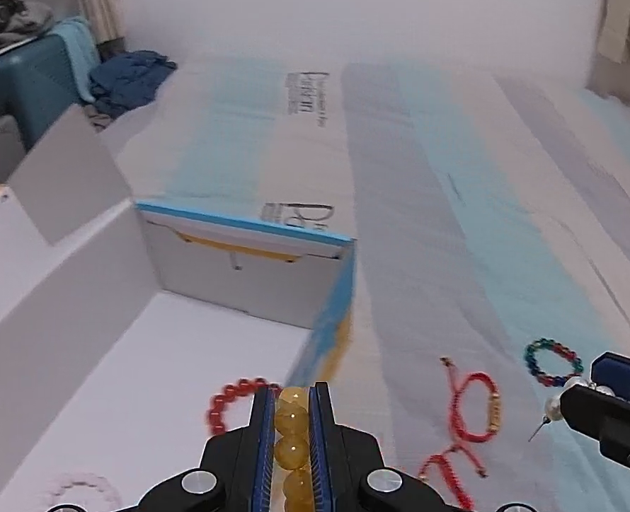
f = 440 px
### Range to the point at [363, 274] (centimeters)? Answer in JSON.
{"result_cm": 50.9}

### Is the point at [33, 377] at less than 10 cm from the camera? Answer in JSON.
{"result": false}

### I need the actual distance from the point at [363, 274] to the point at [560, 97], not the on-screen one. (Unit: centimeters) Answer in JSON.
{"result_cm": 98.3}

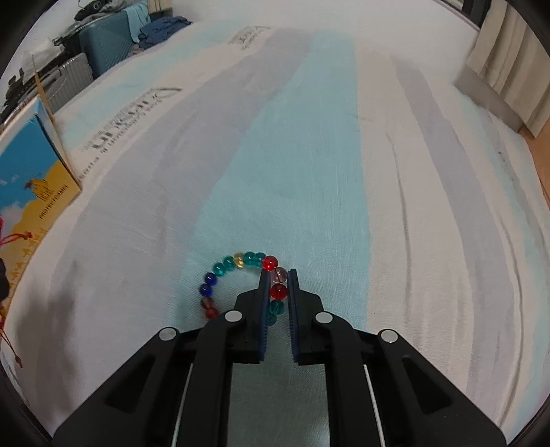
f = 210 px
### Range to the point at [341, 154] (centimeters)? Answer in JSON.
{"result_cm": 23.9}

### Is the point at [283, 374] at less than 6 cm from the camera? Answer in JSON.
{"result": false}

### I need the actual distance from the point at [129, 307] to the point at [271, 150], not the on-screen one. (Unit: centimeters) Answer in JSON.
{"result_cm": 20.8}

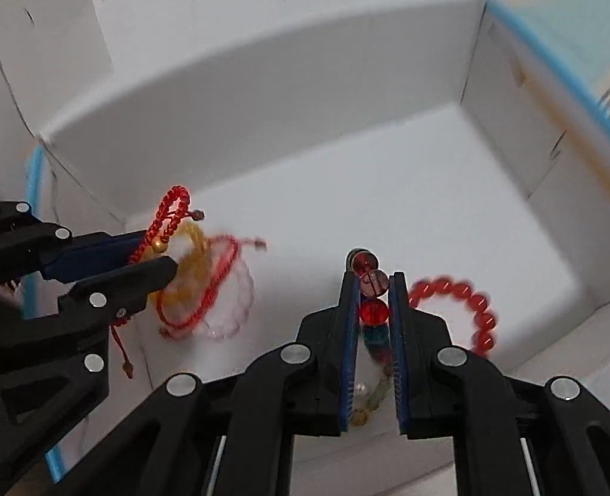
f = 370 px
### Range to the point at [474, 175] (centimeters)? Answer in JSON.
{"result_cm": 26.4}

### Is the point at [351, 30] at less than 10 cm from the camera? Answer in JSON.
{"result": false}

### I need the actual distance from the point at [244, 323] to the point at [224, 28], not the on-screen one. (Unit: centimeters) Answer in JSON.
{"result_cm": 32.4}

